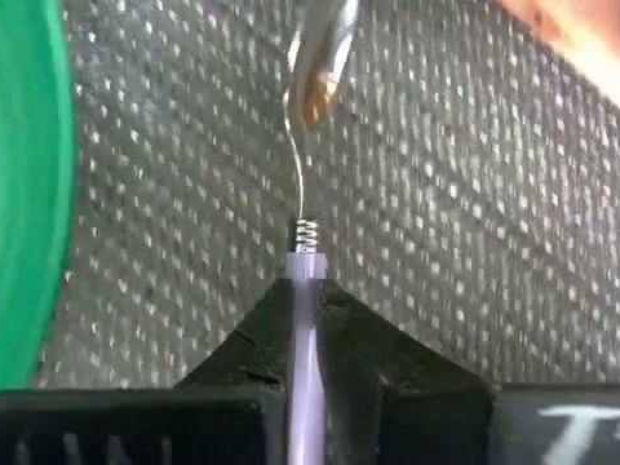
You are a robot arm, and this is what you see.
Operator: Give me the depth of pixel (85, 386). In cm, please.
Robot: 12.3 cm
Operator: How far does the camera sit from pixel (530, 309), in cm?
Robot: 13.9 cm
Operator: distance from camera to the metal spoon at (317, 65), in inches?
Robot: 5.5 in
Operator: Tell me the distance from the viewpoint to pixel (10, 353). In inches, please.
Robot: 4.8 in
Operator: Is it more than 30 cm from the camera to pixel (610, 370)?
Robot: No
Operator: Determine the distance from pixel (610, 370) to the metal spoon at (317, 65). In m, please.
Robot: 0.135 m
